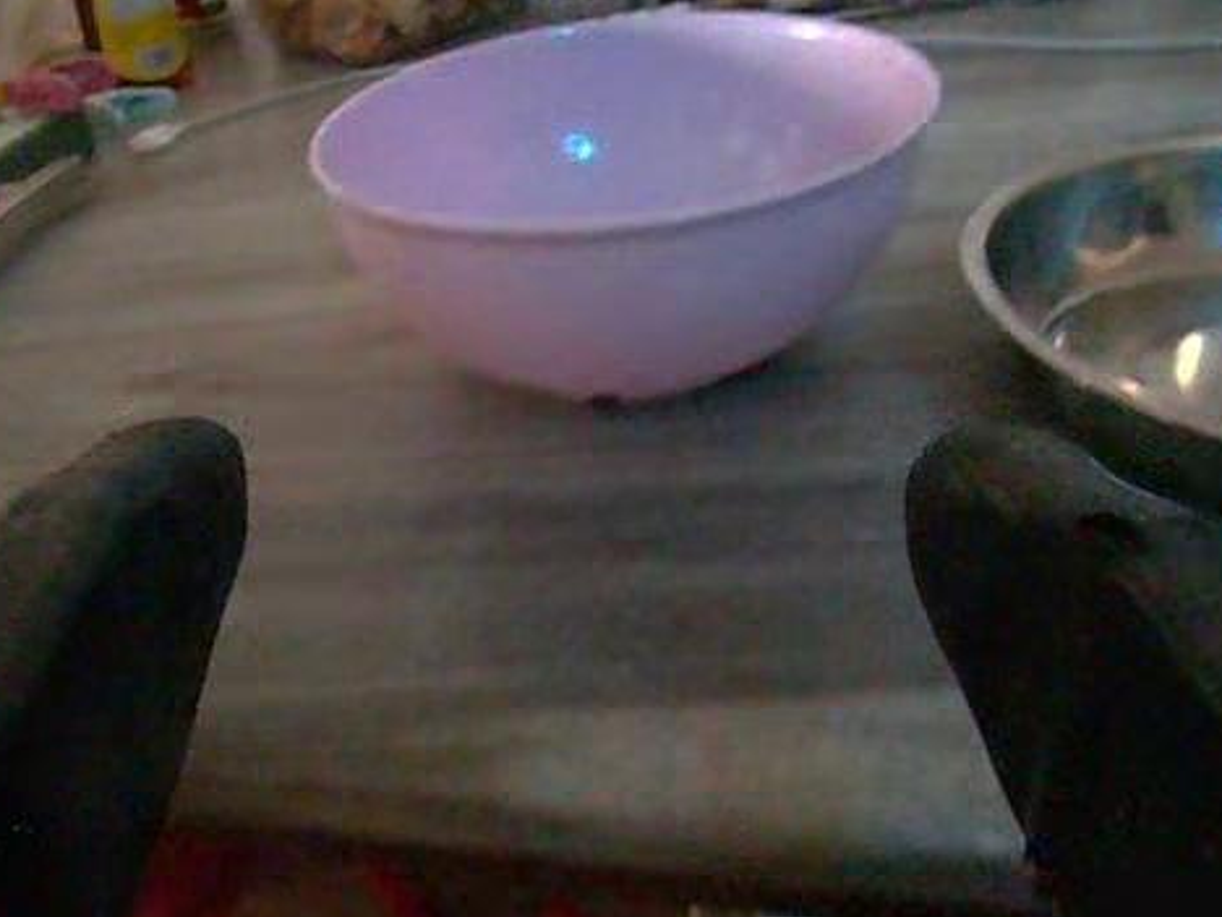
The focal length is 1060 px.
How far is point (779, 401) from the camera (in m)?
0.248
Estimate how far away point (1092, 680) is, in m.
0.070
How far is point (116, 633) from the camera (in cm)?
7.2
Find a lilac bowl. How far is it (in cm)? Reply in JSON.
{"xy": [625, 194], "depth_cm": 30.1}
